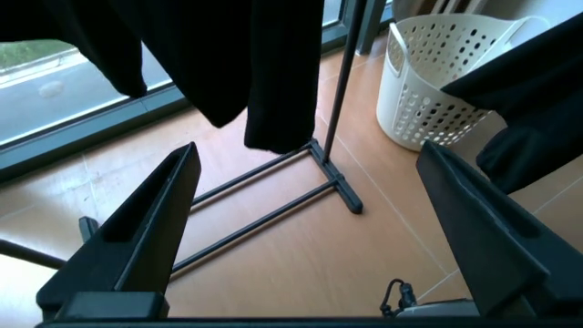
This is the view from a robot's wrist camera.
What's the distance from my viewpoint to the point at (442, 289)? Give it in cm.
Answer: Around 82.5cm.
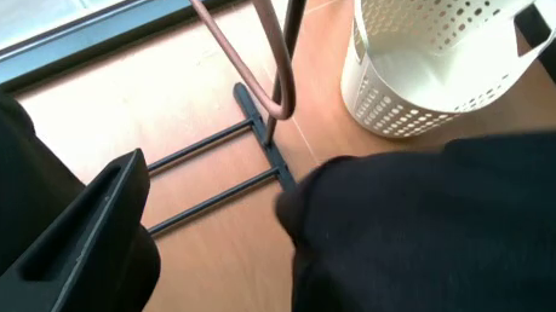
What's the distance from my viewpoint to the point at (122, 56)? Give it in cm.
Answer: Around 113.6cm.
